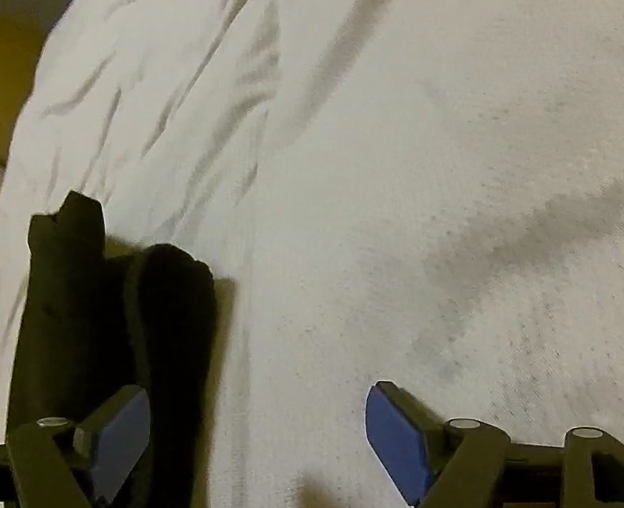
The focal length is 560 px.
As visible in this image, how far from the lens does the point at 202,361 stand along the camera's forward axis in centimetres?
23.9

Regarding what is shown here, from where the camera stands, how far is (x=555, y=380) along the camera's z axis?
12.3cm

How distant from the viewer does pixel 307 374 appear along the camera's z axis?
188mm

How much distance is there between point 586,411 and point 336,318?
0.300ft

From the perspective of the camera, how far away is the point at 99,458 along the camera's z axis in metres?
0.089

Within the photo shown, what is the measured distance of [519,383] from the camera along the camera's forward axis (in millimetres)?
130

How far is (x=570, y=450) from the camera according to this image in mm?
83

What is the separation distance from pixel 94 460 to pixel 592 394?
10.5 cm

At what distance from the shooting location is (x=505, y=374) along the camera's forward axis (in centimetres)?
13.4

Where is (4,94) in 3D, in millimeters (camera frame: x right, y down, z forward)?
(-1300, -700, 2100)

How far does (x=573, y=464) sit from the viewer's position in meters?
0.078

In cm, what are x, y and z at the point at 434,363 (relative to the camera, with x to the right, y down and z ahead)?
(3.4, 3.0, 15.2)

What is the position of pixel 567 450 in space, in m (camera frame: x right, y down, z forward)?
(0.043, 0.032, 0.083)

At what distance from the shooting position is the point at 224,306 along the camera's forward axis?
24.9 centimetres
